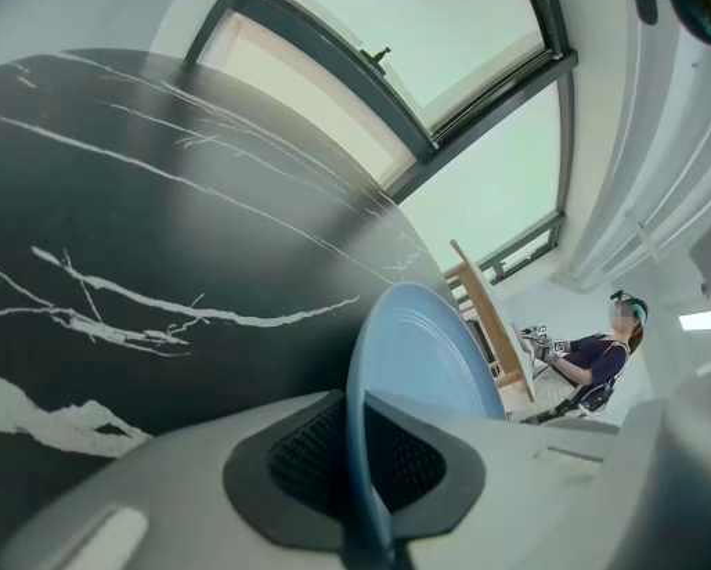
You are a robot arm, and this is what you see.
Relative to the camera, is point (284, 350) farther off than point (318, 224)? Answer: No.
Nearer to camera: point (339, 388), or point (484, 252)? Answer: point (339, 388)
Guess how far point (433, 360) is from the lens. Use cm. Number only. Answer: 18.6
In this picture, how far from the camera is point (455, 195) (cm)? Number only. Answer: 115.1
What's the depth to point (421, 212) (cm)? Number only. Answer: 120.8
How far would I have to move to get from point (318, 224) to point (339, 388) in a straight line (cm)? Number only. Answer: 14.4
